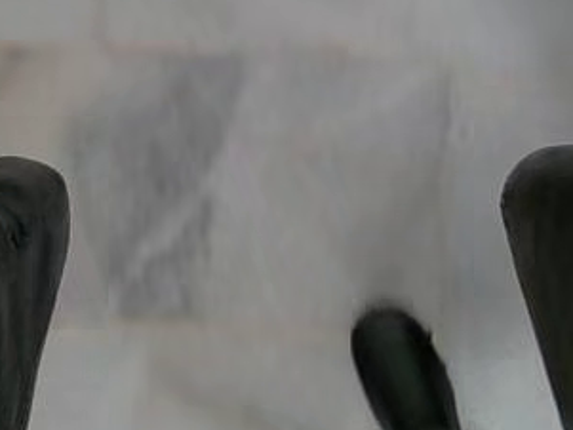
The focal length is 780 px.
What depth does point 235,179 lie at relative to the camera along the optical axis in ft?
2.234

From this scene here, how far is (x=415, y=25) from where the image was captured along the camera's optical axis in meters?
0.659

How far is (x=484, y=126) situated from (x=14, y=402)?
0.630 m

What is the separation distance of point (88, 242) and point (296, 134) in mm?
212

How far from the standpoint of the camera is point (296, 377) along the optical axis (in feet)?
2.224

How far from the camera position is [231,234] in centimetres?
68.3

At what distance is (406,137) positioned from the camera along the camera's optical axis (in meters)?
0.670

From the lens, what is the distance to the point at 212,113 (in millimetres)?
676

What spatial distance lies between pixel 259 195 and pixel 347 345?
14.9cm

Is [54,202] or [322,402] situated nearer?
[54,202]

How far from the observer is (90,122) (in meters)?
0.685

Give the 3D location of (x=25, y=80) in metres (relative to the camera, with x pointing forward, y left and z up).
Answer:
(0.688, 0.240, 0.123)

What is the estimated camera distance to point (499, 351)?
658 millimetres

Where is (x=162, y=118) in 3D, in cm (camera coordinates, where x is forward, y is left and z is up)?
(68.0, 11.1, 8.6)

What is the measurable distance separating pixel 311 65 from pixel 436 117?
0.382 ft

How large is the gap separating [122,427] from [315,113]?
1.078 feet

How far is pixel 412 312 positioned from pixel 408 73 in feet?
0.669

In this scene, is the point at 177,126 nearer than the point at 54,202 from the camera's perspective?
No

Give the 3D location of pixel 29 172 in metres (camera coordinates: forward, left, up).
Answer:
(0.094, 0.032, 0.005)

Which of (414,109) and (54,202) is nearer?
(54,202)

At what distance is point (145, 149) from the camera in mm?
683
